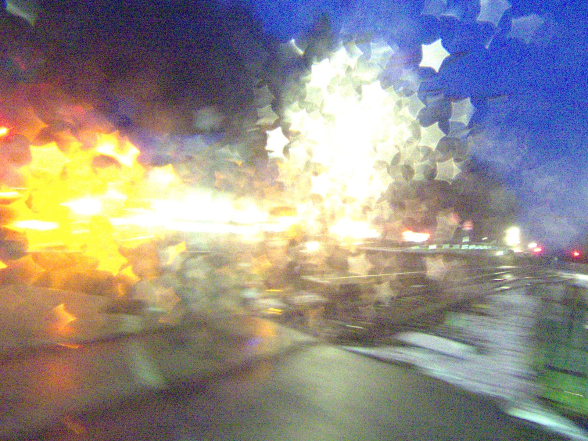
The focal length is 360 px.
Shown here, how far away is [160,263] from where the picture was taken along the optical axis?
804cm

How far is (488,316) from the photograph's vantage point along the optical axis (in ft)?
30.3

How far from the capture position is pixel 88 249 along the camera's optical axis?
678 cm

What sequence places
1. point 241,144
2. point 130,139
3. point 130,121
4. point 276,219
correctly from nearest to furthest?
1. point 241,144
2. point 276,219
3. point 130,139
4. point 130,121

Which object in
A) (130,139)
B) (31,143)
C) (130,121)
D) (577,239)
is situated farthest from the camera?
(130,121)

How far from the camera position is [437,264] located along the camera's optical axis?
23.4 metres

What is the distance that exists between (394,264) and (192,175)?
58.5ft

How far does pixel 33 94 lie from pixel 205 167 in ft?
41.1

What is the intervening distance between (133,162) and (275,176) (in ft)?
47.3

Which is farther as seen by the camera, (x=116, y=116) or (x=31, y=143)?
(x=116, y=116)

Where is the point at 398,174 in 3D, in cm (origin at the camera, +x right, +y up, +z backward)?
(1562, 653, -5343)

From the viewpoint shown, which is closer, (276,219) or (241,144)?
(241,144)

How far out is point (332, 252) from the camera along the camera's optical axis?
1272 centimetres

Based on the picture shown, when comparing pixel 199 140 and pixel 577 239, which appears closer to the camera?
pixel 577 239

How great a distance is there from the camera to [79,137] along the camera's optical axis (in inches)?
1041

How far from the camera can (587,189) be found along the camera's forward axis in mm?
3560

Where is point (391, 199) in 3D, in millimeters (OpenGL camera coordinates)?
(19913, 4137, -73264)

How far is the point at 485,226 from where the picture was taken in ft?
114

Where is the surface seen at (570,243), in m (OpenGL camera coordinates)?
(2.93, -0.24, -3.72)

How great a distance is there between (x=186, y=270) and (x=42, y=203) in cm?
265

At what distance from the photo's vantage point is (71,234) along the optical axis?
6.41m

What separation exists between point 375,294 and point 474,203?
22393 mm

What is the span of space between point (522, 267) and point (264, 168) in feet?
108
